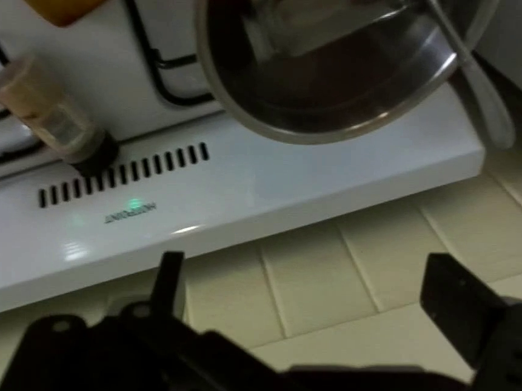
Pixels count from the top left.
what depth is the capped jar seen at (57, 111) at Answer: 34.3 cm
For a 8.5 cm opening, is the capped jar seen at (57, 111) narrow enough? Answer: Yes
